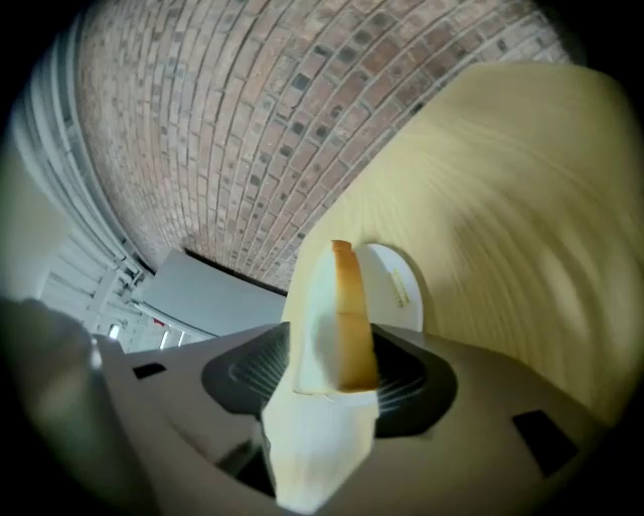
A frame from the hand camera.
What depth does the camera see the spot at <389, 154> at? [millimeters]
The spot at <389, 154> sits about 238 millimeters away.
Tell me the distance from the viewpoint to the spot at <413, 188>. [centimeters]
Close to 15.9 centimeters.
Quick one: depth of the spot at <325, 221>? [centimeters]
Somewhere near 39.2 centimeters.
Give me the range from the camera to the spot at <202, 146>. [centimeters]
42.6 centimeters or so.
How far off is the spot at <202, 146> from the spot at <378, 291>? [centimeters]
About 75.3 centimeters apart.
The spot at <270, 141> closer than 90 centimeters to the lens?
yep
